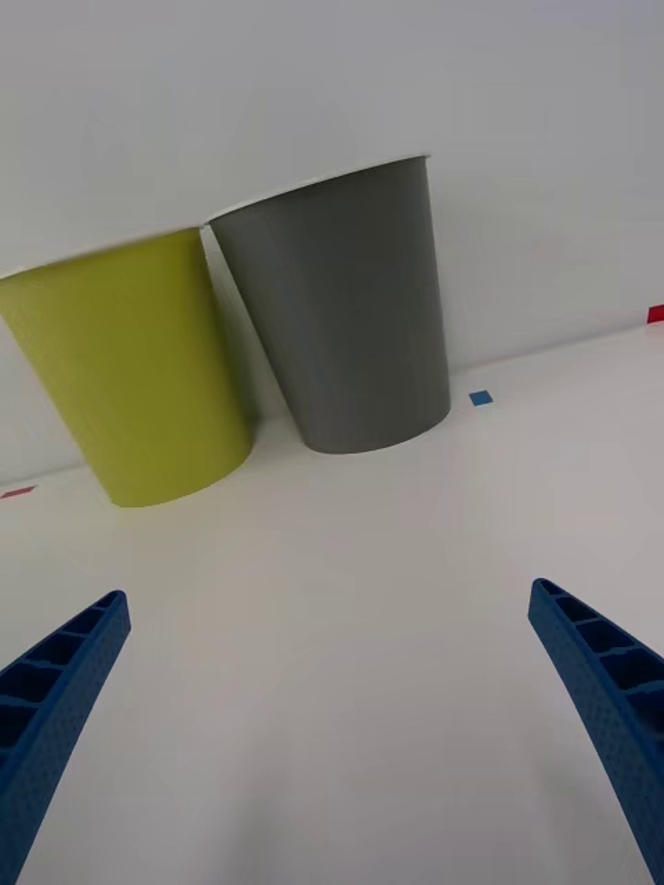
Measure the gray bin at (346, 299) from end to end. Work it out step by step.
Physical size ≈ 22.7 cm
Opposite edges: (315, 183), (385, 445)
Apparent size = √((385 - 315)² + (445 - 183)²) = 271 px
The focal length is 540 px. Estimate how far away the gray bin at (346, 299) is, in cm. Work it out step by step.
Distance = focal length · physical size / apparent size = 540 · 22.7 / 271 = 45.2 cm
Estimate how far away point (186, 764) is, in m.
0.237
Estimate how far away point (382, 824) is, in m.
0.192
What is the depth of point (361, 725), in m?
0.232
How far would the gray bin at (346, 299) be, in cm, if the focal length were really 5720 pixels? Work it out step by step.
Distance = focal length · physical size / apparent size = 5720 · 22.7 / 271 = 479.1 cm
